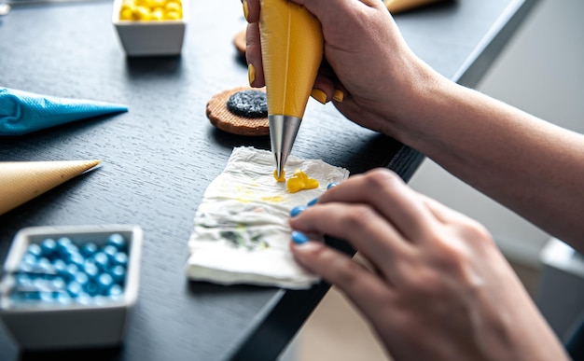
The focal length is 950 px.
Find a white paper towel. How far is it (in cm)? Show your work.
Location: (253, 222)
Endpoints: (214, 282), (296, 157)
Span in pixels = √((296 − 214)² + (282 − 157)²) = 149 px
Actual span ≈ 8.3 cm
Distance = focal length × actual span ÷ span in pixels = 950 × 8.3 ÷ 149 = 52.9 cm
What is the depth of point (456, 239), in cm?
48.1
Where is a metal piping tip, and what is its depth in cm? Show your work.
Location: (283, 138)
Endpoints: (278, 177), (285, 116)
Span in pixels = √((285 − 278)² + (177 − 116)²) = 61 px
Actual span ≈ 3.8 cm
Distance = focal length × actual span ÷ span in pixels = 950 × 3.8 ÷ 61 = 59.2 cm
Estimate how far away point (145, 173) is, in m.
0.578
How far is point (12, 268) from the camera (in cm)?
45.6
